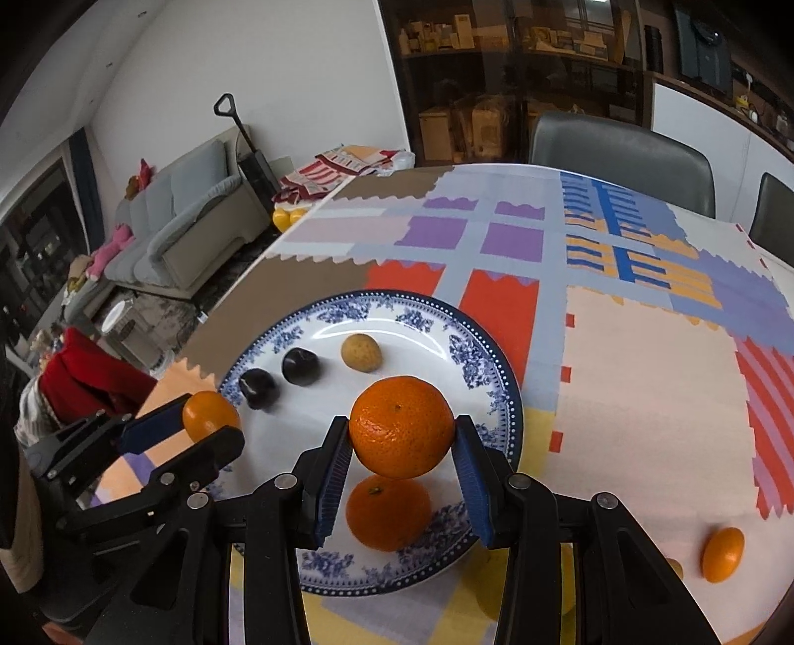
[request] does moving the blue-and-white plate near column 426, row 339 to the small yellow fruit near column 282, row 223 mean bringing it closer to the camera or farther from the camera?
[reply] farther
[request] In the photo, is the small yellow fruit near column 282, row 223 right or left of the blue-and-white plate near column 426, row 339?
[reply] left
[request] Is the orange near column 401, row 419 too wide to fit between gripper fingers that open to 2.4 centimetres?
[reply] yes
